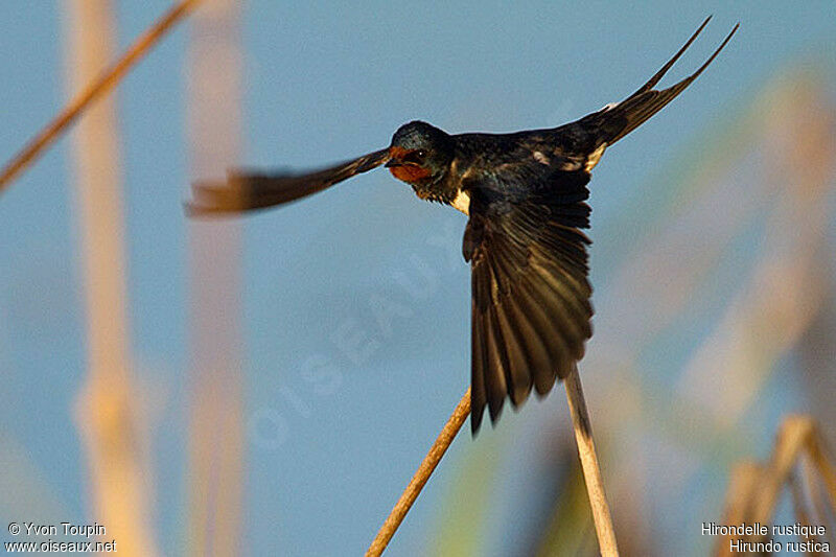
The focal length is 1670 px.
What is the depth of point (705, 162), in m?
0.600
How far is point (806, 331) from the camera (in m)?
0.668
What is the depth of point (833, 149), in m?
0.656
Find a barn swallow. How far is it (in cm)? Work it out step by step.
Position in the image: (497, 230)
Opposite edges: (196, 188), (589, 242)
Span in the image = sqrt((589 - 196)^2 + (242 - 188)^2) = 397 px
Physical span: about 13.5 cm
Depth = focal length * physical span / span in the image = 1670 * 13.5 / 397 = 56.8 cm
